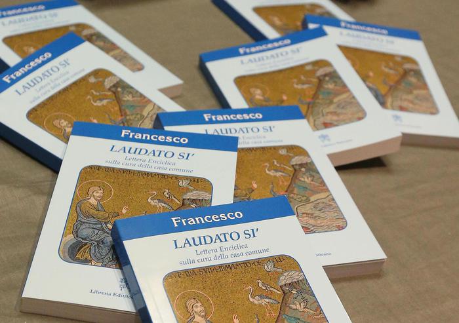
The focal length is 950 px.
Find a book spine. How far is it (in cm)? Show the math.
Position in the image: (214, 84)
Edge pixels: (199, 57), (227, 108)
Span in the image = √((227 - 199)² + (108 - 57)²) = 58 px
Actual span ≈ 5.2 cm
Distance from the camera = focal length × actual span / span in the image = 950 × 5.2 / 58 = 85.2 cm
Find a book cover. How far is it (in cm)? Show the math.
Position in the image: (291, 177)
Edge pixels: (200, 110), (381, 263)
Span in the image = √((381 - 200)² + (263 - 110)²) = 237 px
Actual span ≈ 18.7 cm
Distance from the camera = focal length × actual span / span in the image = 950 × 18.7 / 237 = 75.0 cm
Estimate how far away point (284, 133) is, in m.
0.78
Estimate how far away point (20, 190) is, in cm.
71.2
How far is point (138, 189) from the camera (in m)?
0.69
